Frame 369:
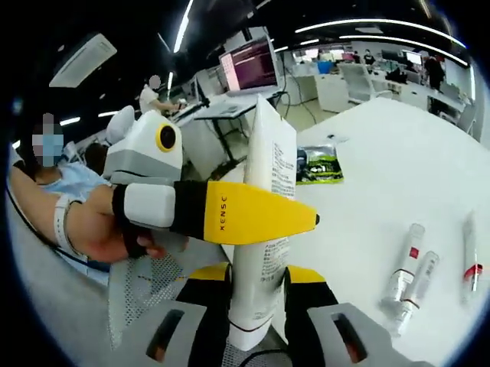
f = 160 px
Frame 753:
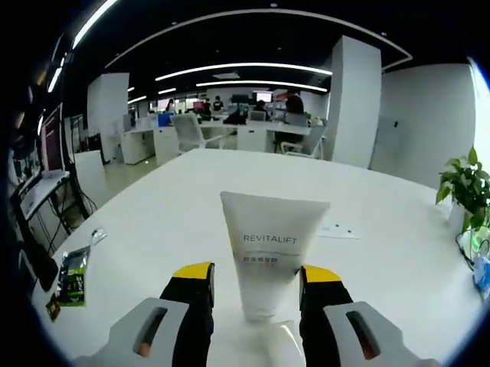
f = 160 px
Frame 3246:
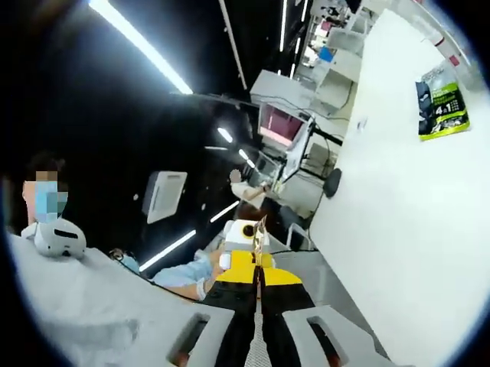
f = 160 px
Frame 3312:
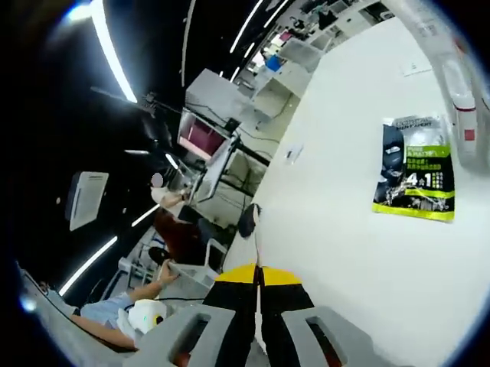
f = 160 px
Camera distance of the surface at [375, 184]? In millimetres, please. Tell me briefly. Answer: That's 180 mm.
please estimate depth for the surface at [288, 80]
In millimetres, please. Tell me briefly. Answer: 2183 mm from the camera.
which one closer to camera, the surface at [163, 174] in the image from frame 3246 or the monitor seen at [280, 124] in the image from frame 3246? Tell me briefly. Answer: The monitor seen at [280, 124] in the image from frame 3246 is in front.
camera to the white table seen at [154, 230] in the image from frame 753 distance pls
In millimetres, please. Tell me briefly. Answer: I'd estimate 302 mm.
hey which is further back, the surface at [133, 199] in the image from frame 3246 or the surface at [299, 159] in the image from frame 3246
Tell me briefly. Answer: The surface at [133, 199] in the image from frame 3246 is the farther one.
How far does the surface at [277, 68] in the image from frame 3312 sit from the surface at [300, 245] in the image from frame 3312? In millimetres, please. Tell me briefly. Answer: ~2914 mm
